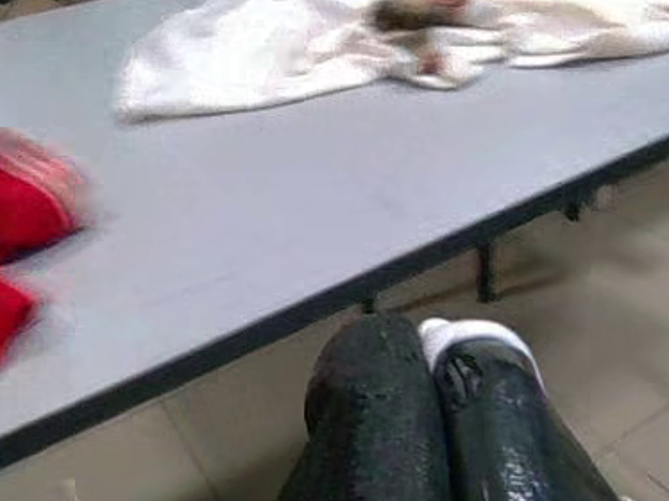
The surface at (45, 260) sits 36.4 centimetres from the camera.
Looking through the camera, the surface at (364, 212) is about 36.9 centimetres away.
Looking through the camera, the surface at (142, 210) is about 39.7 centimetres away.
The range from the camera to the surface at (56, 235) is 37.2 centimetres.
The z-distance from the camera to the surface at (163, 240) is 36.8 centimetres.
Of the two, the surface at (449, 231) and the surface at (478, 11), the farther is the surface at (478, 11).
The surface at (56, 235) lies at a distance from the surface at (163, 240) of about 5.4 centimetres.
The straight-line distance between the surface at (364, 212) and the surface at (449, 231) is 4.8 centimetres.
